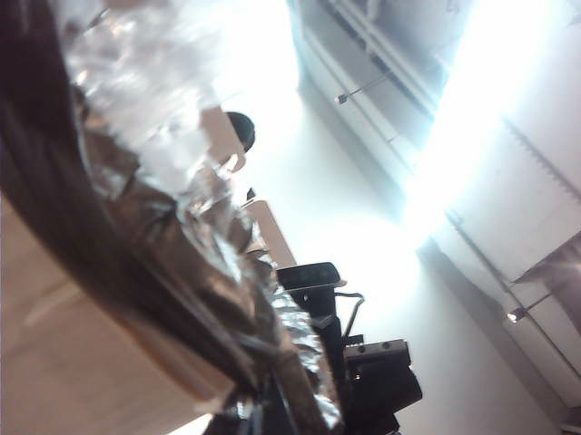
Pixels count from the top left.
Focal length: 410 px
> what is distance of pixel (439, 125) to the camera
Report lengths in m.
The picture puts pixel (439, 125) at a depth of 3.42 m.
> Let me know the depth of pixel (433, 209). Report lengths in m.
The z-distance from the camera to pixel (433, 209) is 4.37 m.
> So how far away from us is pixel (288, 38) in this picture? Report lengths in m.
In camera coordinates, pixel (288, 38) has a depth of 5.91 m.
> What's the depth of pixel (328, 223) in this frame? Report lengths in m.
The distance between the lens and pixel (328, 223) is 5.42 m.
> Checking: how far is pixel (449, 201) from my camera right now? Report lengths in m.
In camera coordinates, pixel (449, 201) has a depth of 4.12 m.
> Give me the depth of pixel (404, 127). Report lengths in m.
Pixel (404, 127) has a depth from the camera of 4.91 m.
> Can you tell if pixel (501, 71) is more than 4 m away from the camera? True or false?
false
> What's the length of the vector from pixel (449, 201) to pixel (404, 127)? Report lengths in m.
Pixel (449, 201) and pixel (404, 127) sit about 1.24 m from each other.
